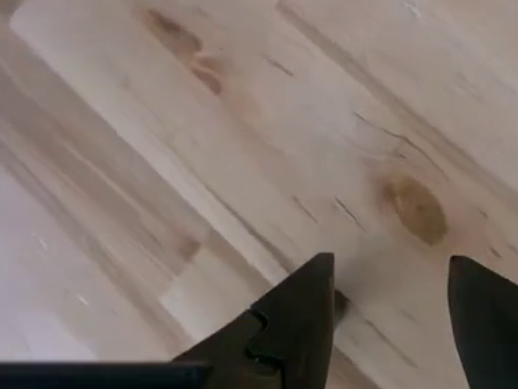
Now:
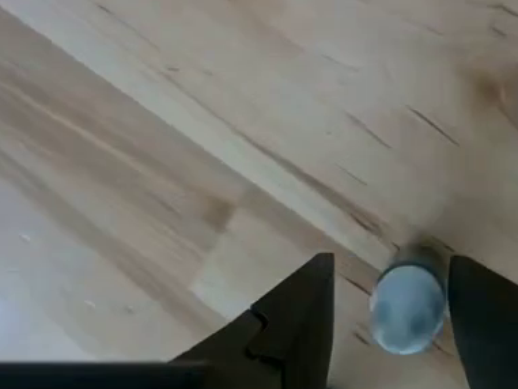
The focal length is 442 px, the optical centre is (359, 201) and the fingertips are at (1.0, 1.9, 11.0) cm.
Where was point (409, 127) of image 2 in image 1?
[332, 210]
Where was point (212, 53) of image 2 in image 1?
[201, 132]
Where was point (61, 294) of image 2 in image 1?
[61, 292]
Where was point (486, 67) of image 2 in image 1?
[388, 178]
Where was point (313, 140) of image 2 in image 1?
[262, 206]
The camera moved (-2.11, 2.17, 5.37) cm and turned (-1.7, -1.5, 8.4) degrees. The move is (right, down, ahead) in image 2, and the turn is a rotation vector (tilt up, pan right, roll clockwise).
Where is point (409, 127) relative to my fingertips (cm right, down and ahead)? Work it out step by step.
Same point in image 1: (332, 210)
Lens distortion: small
With the camera's turn undone = (332, 210) rotated by (1.7, 1.5, -8.4) degrees = (344, 200)
Shift in y = 200 − 127 = 73 px
Pixels from centre = 200 − 201 = -1 px
Depth = (focal length × move down − pixels from centre × move ahead) ÷ shift = (442 × 2.17 − (-1) × 5.37) ÷ 73 = (959.14 − (-5.37)) ÷ 73 = 964.51 ÷ 73 = 13.2 cm
Right of the camera = (x − centre x) × depth ÷ focal length = (409 − 359) × 13.2 ÷ 442 = 1.5 cm
Down from the camera = (y − centre y) × depth ÷ focal length = (127 − 201) × 13.2 ÷ 442 = -2.2 cm
Offset = (right, down, depth) − fingertips = (1.5, -2.2, 13.2) − (1.0, 1.9, 11.0) = (0.5, -4.1, 2.2) cm
Between the fingers? no
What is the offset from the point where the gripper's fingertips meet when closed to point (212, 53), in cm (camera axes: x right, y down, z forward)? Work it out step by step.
Same point in image 1: (201, 132)
Lens distortion: small
With the camera's turn undone = (201, 132) rotated by (1.7, 1.5, -8.4) degrees = (204, 142)
Shift in y = 142 − 53 = 89 px
Pixels from centre = 142 − 201 = -59 px
Depth = (focal length × move down − pixels from centre × move ahead) ÷ shift = (442 × 2.17 − (-59) × 5.37) ÷ 89 = (959.14 − (-316.83)) ÷ 89 = 1275.97 ÷ 89 = 14.3 cm
Right of the camera = (x − centre x) × depth ÷ focal length = (212 − 359) × 14.3 ÷ 442 = -4.8 cm
Down from the camera = (y − centre y) × depth ÷ focal length = (53 − 201) × 14.3 ÷ 442 = -4.8 cm
Offset = (right, down, depth) − fingertips = (-4.8, -4.8, 14.3) − (1.0, 1.9, 11.0) = (-5.8, -6.7, 3.3) cm
Between the fingers? no
